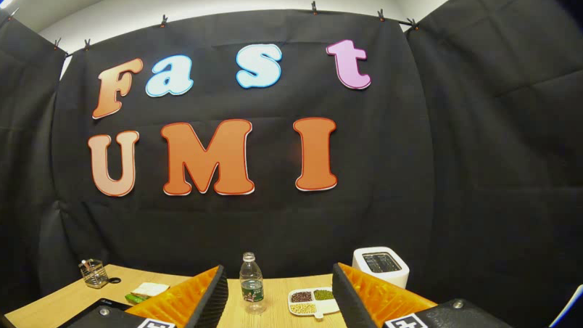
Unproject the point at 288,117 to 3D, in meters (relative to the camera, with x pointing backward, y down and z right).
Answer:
(-0.860, -0.200, -0.011)

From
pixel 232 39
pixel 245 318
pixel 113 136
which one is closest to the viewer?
pixel 245 318

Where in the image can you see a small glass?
[93, 273]

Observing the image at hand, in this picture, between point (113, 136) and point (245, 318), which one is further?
point (113, 136)

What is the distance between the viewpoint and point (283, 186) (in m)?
0.83

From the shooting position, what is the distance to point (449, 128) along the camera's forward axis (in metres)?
0.85

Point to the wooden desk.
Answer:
(43, 310)

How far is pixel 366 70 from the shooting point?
3.031 ft

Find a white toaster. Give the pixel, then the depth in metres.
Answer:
[381,265], 0.481 metres

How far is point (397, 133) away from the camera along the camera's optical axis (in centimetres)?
90.0

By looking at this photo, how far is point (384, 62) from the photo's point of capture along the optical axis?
942 millimetres

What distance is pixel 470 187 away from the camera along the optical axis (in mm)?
745

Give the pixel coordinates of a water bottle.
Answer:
[250, 281]

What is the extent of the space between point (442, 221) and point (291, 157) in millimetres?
737

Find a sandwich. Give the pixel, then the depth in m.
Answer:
(147, 291), 0.487 m

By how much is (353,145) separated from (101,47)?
1.32 m

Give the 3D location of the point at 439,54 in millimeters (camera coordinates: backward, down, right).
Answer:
(-855, -610, 747)

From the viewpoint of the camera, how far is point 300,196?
0.84 meters

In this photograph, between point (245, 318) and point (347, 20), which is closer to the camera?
point (245, 318)

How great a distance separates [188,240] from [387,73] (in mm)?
1169

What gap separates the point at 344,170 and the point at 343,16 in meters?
0.91

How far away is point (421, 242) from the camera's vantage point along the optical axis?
872 mm
